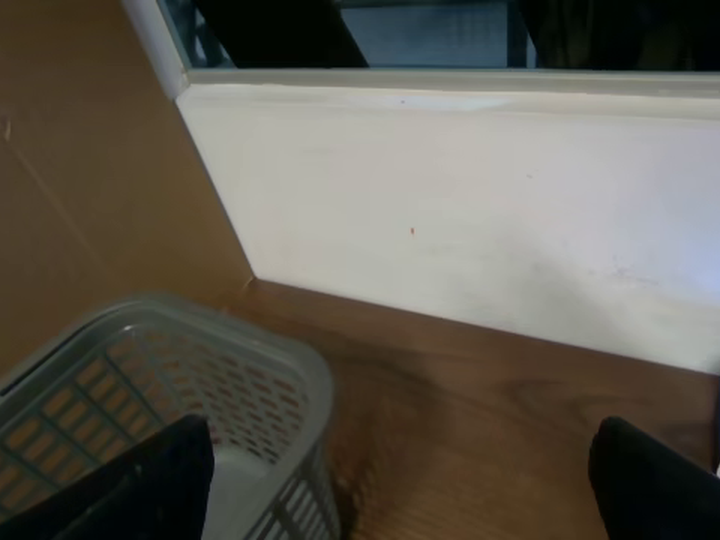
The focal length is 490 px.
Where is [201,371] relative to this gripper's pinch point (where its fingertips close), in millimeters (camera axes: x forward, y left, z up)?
(443, 176, -75)

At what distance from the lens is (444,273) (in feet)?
2.354

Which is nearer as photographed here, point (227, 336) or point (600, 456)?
point (600, 456)

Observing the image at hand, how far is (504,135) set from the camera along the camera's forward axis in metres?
0.532

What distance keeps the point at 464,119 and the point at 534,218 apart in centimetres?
15.0

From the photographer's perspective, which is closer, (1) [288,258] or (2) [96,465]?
(2) [96,465]

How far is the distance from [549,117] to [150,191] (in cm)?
55.3

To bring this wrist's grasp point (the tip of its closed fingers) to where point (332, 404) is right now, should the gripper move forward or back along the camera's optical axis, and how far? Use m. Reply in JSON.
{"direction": "forward", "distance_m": 0.277}

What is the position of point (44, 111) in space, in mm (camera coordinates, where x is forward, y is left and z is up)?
(585, 361, 182)

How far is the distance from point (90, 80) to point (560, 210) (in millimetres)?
594

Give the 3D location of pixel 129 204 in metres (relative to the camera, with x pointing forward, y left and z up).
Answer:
(0.700, 0.318, 0.091)

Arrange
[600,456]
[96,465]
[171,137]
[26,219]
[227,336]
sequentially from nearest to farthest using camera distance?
1. [600,456]
2. [227,336]
3. [96,465]
4. [26,219]
5. [171,137]

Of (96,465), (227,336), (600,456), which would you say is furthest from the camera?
(96,465)

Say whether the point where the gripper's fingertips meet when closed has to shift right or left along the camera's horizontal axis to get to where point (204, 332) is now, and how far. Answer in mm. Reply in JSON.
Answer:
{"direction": "left", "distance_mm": 152}

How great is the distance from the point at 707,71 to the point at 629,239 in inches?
7.38

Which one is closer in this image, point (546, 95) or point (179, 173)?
point (546, 95)

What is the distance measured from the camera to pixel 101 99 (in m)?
0.638

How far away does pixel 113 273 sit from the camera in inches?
27.49

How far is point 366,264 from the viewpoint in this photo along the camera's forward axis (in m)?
0.783

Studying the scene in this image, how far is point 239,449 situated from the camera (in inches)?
24.78

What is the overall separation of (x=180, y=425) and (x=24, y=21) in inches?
25.16

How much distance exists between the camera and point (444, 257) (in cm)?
69.6

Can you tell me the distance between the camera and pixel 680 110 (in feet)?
1.435

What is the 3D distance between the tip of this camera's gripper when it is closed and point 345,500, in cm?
56.1

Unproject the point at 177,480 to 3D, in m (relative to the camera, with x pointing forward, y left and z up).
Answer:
(0.086, 0.031, -0.036)

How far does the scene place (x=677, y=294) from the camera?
0.561 meters

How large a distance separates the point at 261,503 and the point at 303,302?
0.561 m
